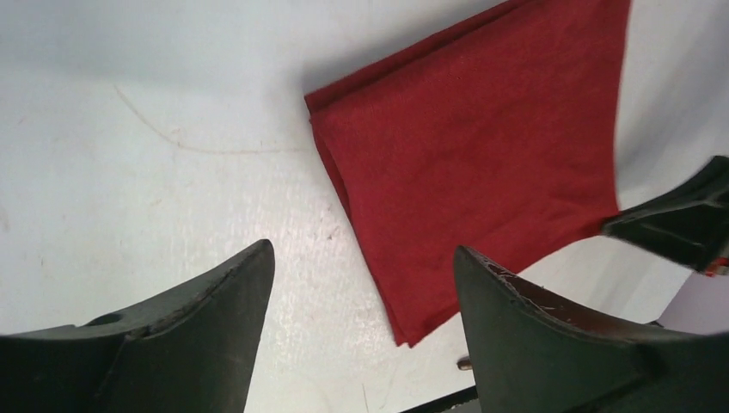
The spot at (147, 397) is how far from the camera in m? 0.065
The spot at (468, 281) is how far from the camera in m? 0.127
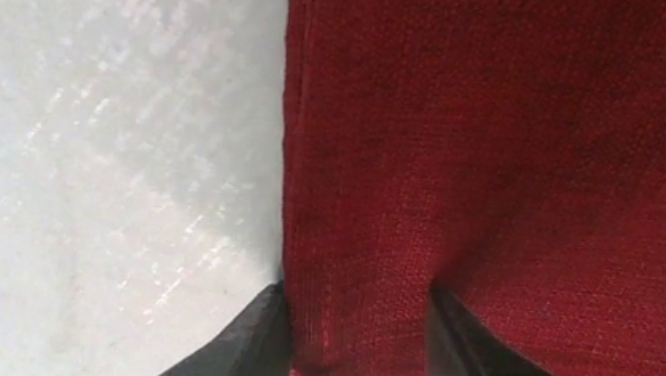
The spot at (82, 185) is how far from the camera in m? 0.135
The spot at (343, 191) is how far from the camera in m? 0.125
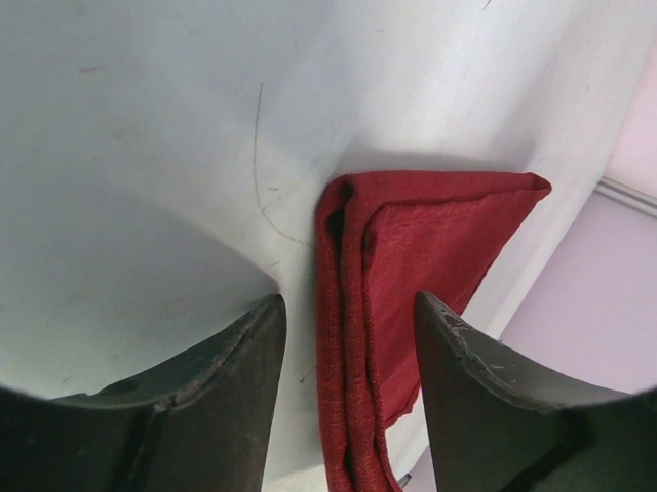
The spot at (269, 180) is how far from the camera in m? 0.119
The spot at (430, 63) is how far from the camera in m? 0.151
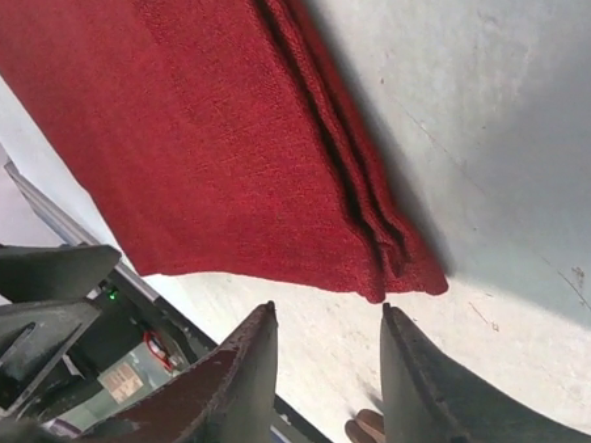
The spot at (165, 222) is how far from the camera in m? 0.282
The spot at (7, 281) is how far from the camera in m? 0.396
